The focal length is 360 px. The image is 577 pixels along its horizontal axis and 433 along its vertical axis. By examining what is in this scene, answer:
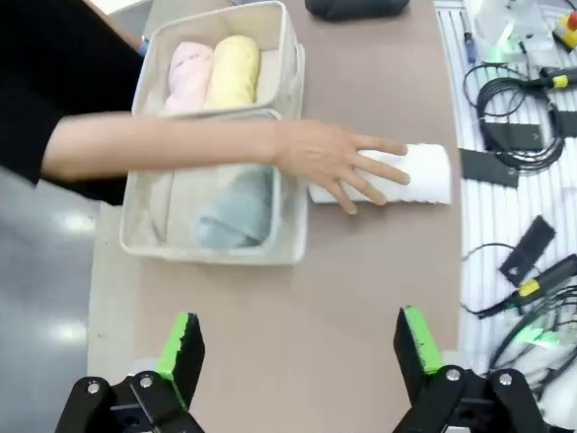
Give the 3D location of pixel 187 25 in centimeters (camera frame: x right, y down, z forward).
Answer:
(-19.8, -37.7, 61.6)

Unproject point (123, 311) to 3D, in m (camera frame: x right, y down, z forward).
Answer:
(-0.849, 0.484, 1.663)

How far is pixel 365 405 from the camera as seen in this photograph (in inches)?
20.13

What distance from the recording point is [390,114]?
601 millimetres

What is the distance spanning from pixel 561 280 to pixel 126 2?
1.379 metres

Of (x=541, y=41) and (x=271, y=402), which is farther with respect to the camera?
(x=541, y=41)

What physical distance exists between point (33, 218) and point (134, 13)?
1627mm

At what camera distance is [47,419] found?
1.714m

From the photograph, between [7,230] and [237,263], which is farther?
[7,230]

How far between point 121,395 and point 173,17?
2.574 m

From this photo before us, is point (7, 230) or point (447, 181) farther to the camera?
point (7, 230)

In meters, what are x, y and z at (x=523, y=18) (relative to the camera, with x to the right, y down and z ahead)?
(0.534, -0.456, 0.598)

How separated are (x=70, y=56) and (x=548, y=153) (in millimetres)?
978

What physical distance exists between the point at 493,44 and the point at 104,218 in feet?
6.428

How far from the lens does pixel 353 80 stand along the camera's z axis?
63.2 centimetres

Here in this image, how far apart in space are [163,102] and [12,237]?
235.8 cm

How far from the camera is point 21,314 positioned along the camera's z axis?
6.364 feet

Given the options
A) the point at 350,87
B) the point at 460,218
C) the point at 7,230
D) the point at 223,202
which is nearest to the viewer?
the point at 223,202

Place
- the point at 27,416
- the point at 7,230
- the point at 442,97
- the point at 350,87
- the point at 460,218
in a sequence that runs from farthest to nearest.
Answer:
the point at 7,230, the point at 27,416, the point at 350,87, the point at 442,97, the point at 460,218

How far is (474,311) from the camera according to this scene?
0.622 meters

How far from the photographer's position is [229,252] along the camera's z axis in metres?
0.480

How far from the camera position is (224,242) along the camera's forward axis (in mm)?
466

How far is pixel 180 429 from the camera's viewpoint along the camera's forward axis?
0.257 ft
